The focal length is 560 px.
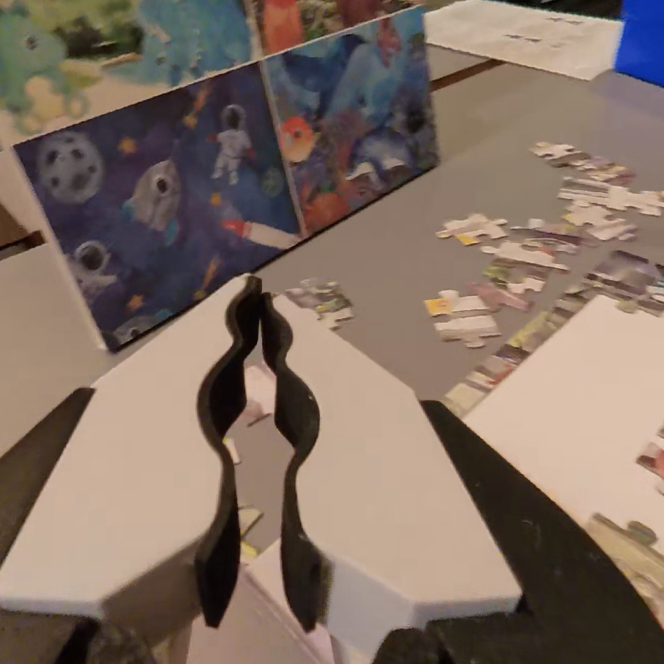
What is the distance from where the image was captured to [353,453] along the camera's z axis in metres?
0.09

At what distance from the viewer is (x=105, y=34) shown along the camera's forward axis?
25.2 cm

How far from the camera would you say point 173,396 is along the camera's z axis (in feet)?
0.30

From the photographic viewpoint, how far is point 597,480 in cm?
24.1

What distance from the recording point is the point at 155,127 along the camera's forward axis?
27.8 centimetres

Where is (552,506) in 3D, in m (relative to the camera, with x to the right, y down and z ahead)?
(0.029, 0.024, 0.079)

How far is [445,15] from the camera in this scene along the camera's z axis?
790mm

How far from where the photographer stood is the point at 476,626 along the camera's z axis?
6.4cm

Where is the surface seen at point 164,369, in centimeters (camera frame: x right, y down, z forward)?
(-3.1, 0.7, 9.8)

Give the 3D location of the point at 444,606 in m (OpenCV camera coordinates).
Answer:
(0.012, 0.032, 0.065)

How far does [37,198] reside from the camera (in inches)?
9.55

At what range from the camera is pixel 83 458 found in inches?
3.11
